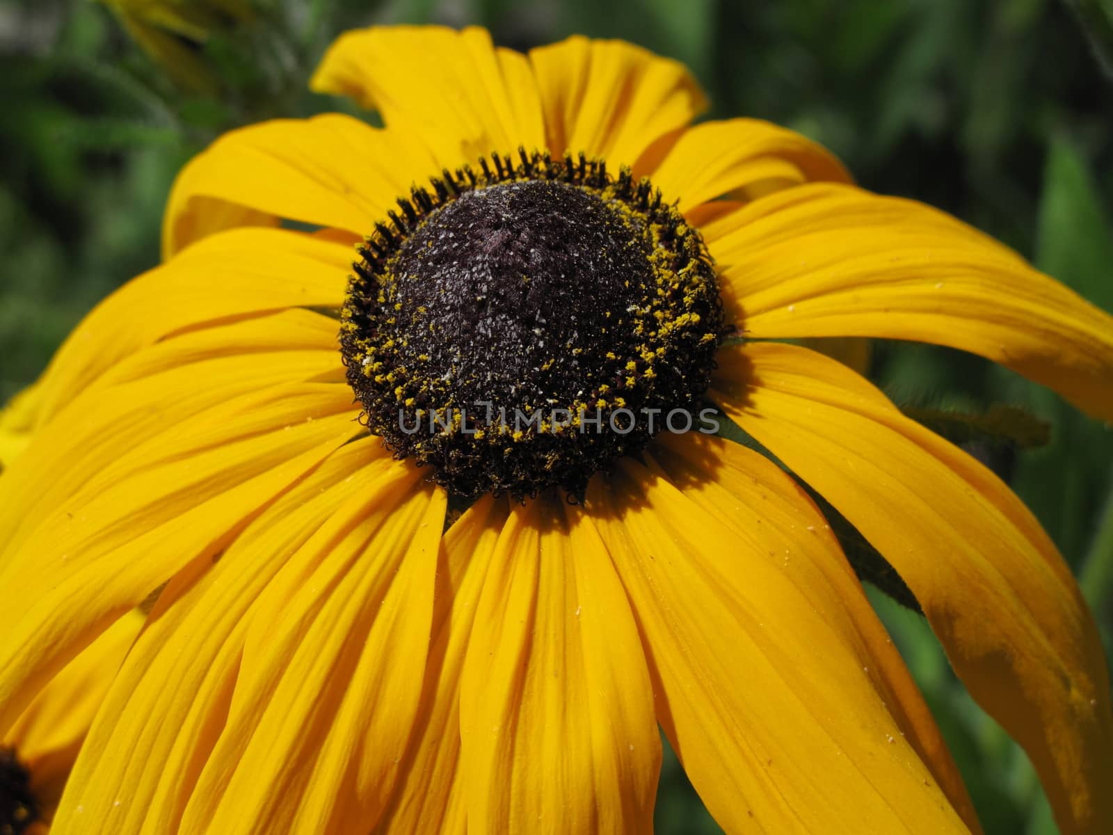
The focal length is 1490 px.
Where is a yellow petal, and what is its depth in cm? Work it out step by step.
Position in the image: (197, 300)
Opposite edges: (44, 374), (346, 248)
Span in pixels = sqrt((346 - 44)^2 + (374 - 248)^2) = 327 px
True span: about 1.8 cm
Depth = focal length * true span / span in pixels = 1490 * 1.8 / 327 = 8.2 cm
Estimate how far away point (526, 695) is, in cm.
6.4
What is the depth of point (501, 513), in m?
0.07
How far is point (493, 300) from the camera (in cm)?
7.0
